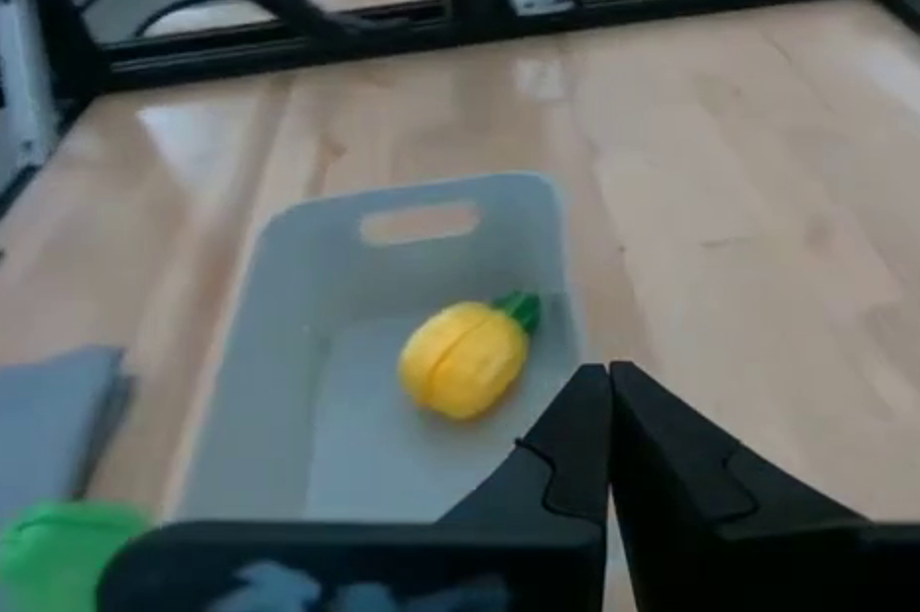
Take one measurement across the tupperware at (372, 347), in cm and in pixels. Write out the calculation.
True size ≈ 16.1 cm
Edges: (224, 347), (579, 347)
Size in the image = 579 − 224 = 355 px
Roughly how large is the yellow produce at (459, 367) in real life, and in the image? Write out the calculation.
True size ≈ 5.5 cm
Edges: (439, 413), (488, 303)
Size in the image = √((488 − 439)² + (413 − 303)²) = 120 px
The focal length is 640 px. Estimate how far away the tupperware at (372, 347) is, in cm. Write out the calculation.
Depth = focal length × true size / size in the image = 640 × 16.1 / 355 = 29.0 cm
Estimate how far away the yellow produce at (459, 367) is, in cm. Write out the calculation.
Depth = focal length × true size / size in the image = 640 × 5.5 / 120 = 29.3 cm
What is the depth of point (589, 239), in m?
0.381
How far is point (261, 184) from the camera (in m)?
0.446
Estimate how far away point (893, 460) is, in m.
0.268
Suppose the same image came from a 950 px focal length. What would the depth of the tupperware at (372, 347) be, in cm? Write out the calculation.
Depth = focal length × true size / size in the image = 950 × 16.1 / 355 = 43.1 cm
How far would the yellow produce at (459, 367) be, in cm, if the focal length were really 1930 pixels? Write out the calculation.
Depth = focal length × true size / size in the image = 1930 × 5.5 / 120 = 88.5 cm
